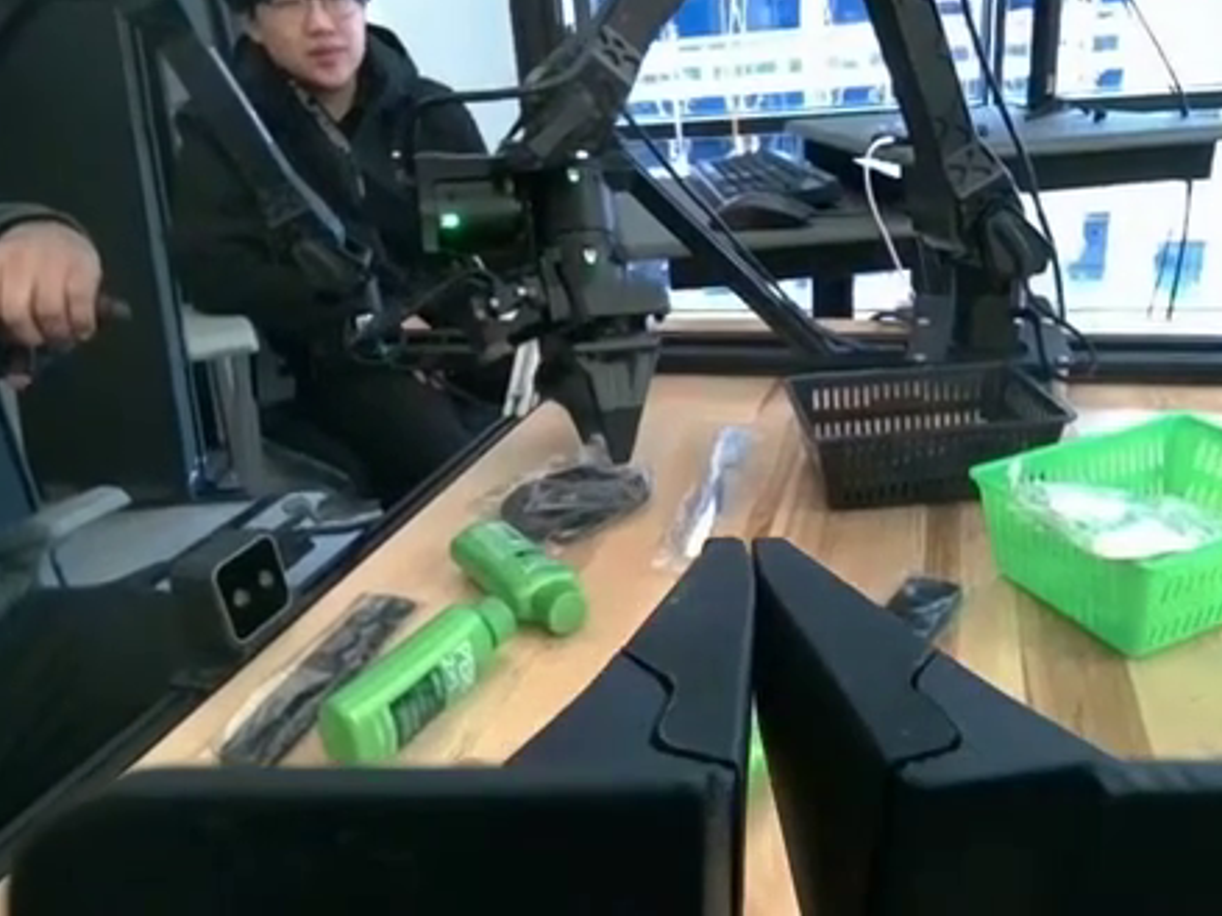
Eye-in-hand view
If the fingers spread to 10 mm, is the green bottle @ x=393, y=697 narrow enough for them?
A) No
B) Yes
A)
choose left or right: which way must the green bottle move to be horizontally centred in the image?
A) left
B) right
B)
